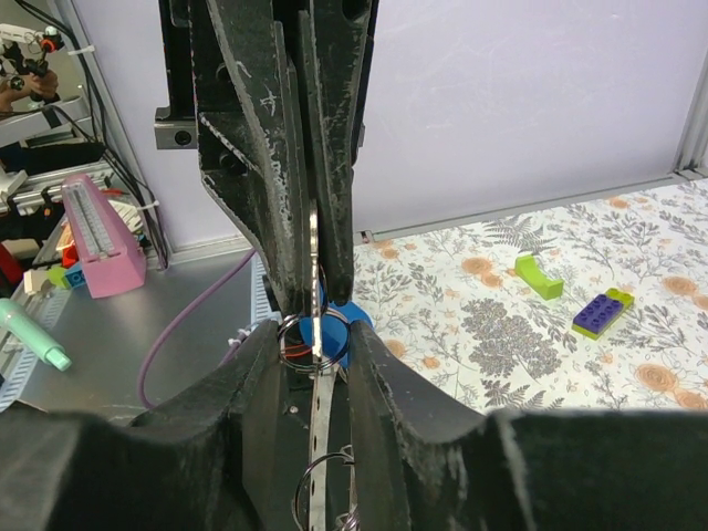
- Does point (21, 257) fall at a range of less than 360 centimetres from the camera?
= Yes.
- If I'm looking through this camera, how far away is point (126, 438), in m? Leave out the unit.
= 0.038
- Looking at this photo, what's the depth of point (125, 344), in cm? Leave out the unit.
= 69.9
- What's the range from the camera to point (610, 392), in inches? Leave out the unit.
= 21.8
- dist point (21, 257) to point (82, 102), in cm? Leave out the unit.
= 199.0
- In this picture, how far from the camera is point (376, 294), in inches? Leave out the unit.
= 28.9
